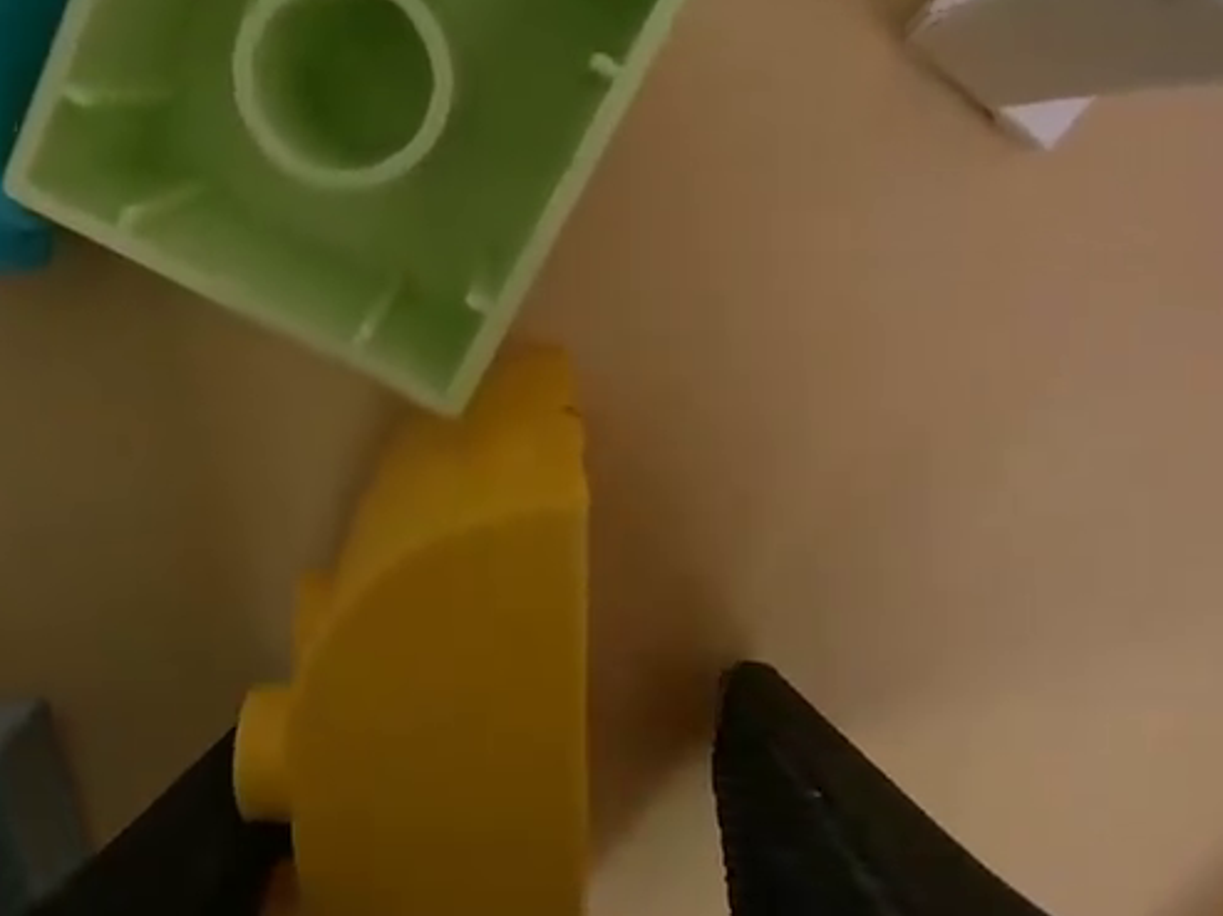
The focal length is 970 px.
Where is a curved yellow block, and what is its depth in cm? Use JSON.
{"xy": [420, 755], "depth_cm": 6.2}
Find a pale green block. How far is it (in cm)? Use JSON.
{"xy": [358, 45], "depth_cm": 6.9}
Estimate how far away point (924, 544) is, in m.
0.09
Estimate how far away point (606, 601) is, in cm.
9.4
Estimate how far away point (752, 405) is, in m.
0.09
